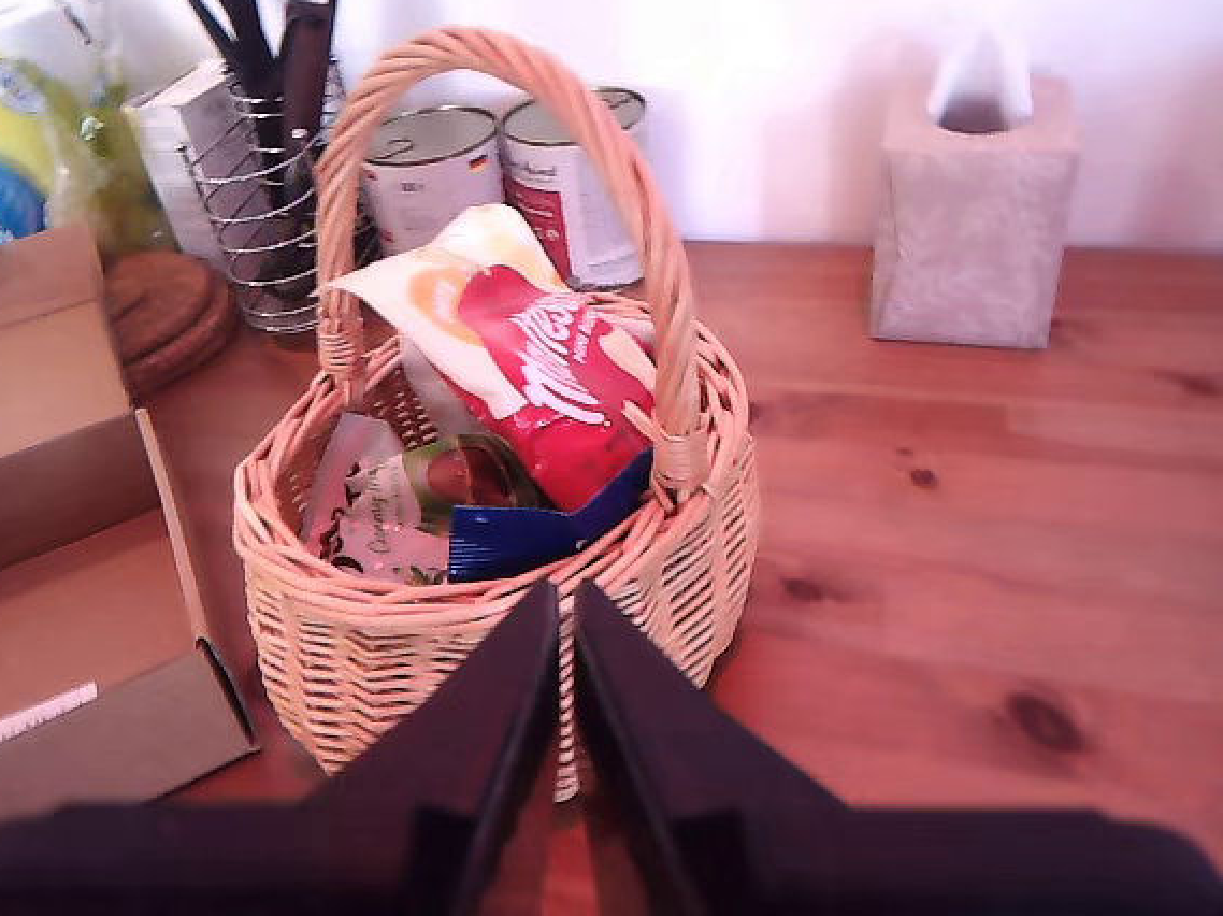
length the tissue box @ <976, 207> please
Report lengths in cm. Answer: Around 17.4 cm.
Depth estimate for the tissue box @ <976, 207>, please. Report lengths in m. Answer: Around 0.528 m.
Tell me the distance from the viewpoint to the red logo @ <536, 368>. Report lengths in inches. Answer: Around 13.8 in.
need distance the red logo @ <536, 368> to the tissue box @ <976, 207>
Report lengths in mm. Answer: Around 309 mm.
